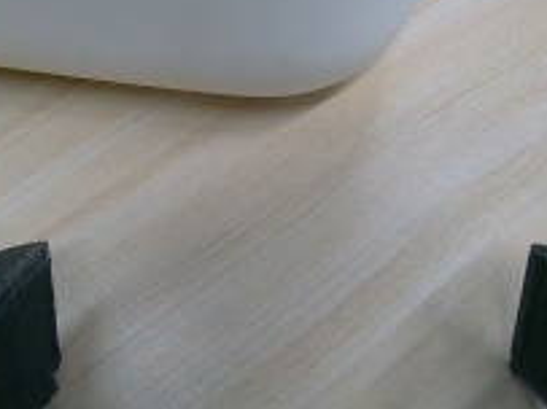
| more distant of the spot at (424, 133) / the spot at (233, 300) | the spot at (424, 133) |
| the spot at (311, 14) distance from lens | 12 centimetres |
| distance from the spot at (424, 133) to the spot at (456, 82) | 2 centimetres |
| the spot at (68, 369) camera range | 11 centimetres |
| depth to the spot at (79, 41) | 13 centimetres |
